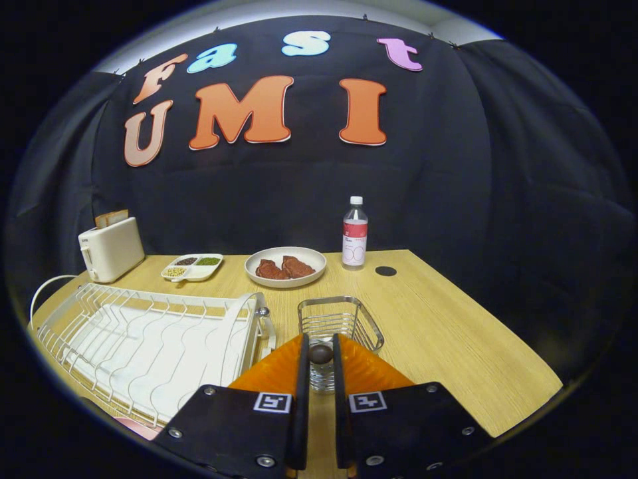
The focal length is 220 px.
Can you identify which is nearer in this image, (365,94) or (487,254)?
(365,94)

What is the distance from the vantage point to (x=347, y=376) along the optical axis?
89mm

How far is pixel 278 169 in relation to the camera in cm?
59.3

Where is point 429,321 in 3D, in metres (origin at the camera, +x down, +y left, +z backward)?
(0.144, -0.172, -0.283)

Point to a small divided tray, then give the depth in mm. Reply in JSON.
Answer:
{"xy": [192, 267], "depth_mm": 463}

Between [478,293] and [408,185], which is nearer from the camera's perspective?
[408,185]

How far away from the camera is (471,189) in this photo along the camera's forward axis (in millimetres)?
621

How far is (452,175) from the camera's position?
609 mm

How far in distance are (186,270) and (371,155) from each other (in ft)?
2.028

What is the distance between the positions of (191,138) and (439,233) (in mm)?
909

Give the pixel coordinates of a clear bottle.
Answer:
(354, 233)

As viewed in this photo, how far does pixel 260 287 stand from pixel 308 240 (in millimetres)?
277

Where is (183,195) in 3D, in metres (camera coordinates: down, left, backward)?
(-0.170, 0.441, -0.601)

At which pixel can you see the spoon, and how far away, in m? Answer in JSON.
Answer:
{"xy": [320, 353], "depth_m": 0.120}

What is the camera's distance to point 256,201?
24.27 inches

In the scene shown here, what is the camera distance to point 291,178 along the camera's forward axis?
60.2 cm

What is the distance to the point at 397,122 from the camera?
0.562m

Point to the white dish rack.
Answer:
[144,339]

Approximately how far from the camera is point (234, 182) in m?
0.597

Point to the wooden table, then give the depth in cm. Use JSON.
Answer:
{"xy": [458, 339], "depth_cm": 23.1}

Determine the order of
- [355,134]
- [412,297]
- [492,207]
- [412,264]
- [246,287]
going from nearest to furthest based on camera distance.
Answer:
[412,297] → [246,287] → [412,264] → [355,134] → [492,207]

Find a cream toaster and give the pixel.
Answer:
[110,248]

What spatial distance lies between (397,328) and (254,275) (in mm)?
282
